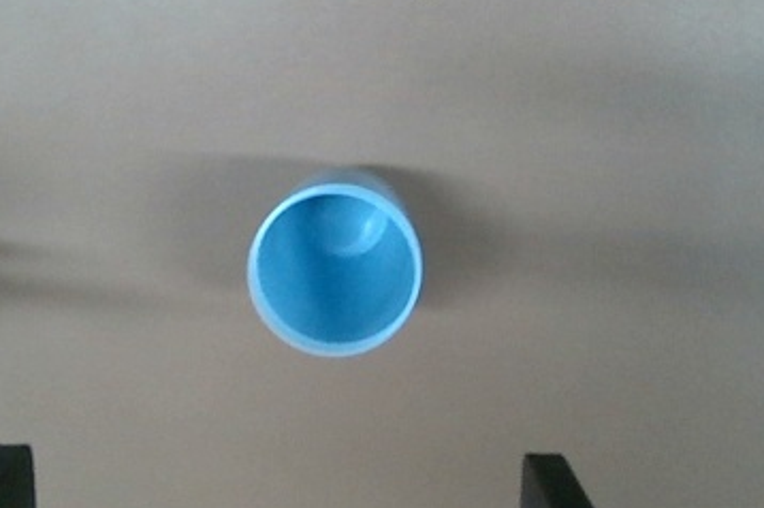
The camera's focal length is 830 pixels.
(1) Is the cup rightward of where the gripper currently is?
1: No 2: Yes
Solution: 2
(2) Still short of the cup after the jaws advance 20 cm straight ahead?
1: No 2: Yes
Solution: 2
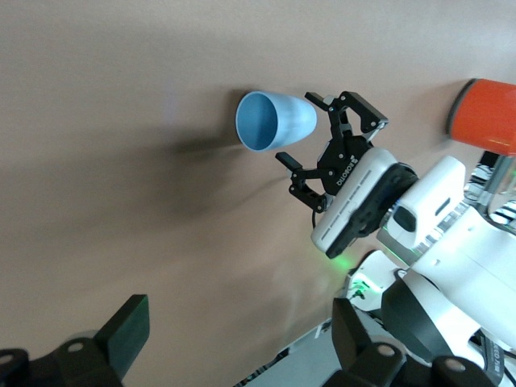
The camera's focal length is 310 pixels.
(3) Is the cup at x=262, y=125 rightward of where the gripper currently is?
1: Yes 2: No
Solution: 1
(4) Still short of the cup at x=262, y=125 after the jaws advance 10 cm straight ahead?
1: Yes 2: No
Solution: 1
